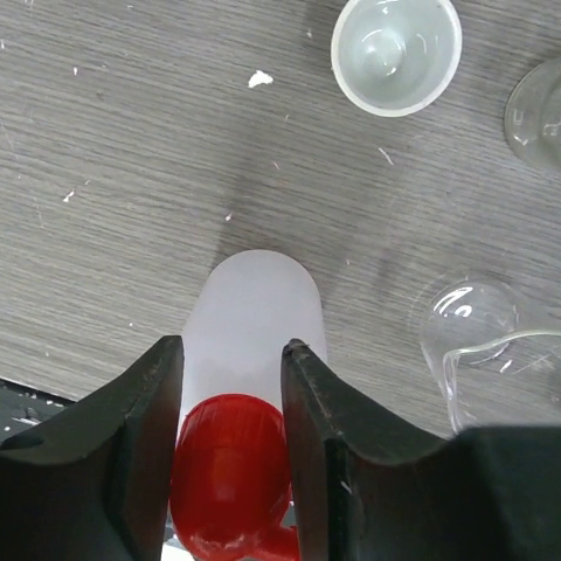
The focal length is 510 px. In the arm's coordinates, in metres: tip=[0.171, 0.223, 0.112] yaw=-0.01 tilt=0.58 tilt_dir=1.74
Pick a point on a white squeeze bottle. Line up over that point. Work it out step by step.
White squeeze bottle: pixel (253, 310)
Where the gripper would land: (229, 347)
Error right in the image ≈ 0.003 m
Error up in the image ≈ -0.002 m
Image right, in the arm's axes = (cos(yaw), sin(yaw)) = (cos(-0.01), sin(-0.01)) = (1.000, -0.010)
Image up, in the arm's axes = (-sin(yaw), cos(yaw)) = (0.010, 1.000)
Move = error right · image right + error up · image up = 0.003 · (1.000, -0.010) + (-0.002) · (0.010, 1.000) = (0.003, -0.002) m
Goal = tip + move = (0.171, 0.223) + (0.003, -0.002) = (0.174, 0.221) m
Distance to move = √(0.003² + (-0.002)²) = 0.004 m
Lined up before the move (within 0.02 m)? 0.004 < 0.02, so yes
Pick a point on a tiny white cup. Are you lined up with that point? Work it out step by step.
Tiny white cup: pixel (396, 53)
Where the gripper would land: (229, 347)
Error right in the image ≈ 0.057 m
Error up in the image ≈ 0.092 m
Image right, in the arm's axes = (cos(yaw), sin(yaw)) = (cos(-0.01), sin(-0.01)) = (1.000, -0.010)
Image up, in the arm's axes = (-sin(yaw), cos(yaw)) = (0.010, 1.000)
Move = error right · image right + error up · image up = 0.057 · (1.000, -0.010) + 0.092 · (0.010, 1.000) = (0.058, 0.091) m
Goal = tip + move = (0.171, 0.223) + (0.058, 0.091) = (0.229, 0.314) m
Distance to move = √(0.058² + 0.091²) = 0.108 m
Lined up (within 0.02 m)? 0.108 ≥ 0.02, so no
